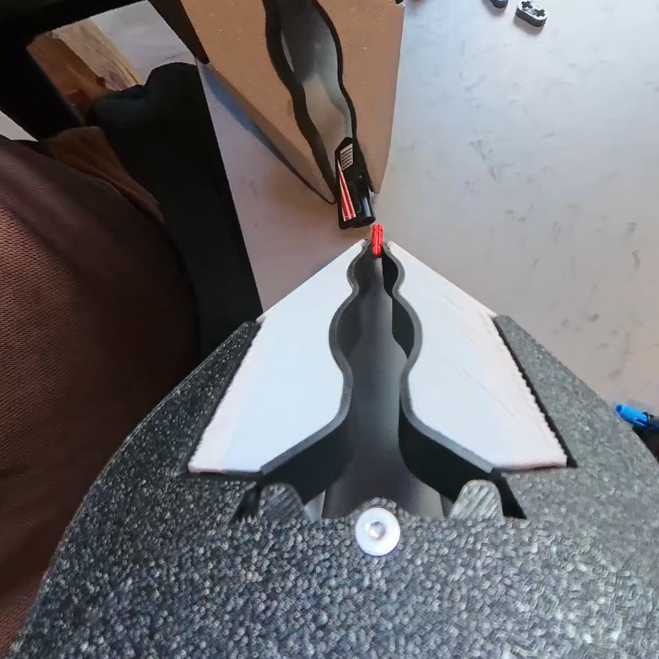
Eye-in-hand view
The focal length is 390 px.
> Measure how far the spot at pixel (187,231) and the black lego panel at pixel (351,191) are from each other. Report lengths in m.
0.162 m.
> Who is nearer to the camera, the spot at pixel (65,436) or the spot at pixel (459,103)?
The spot at pixel (459,103).
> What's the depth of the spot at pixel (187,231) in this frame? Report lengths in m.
0.274 m.
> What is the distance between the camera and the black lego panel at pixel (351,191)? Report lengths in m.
0.151 m.
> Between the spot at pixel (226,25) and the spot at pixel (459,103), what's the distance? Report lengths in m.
0.099 m.
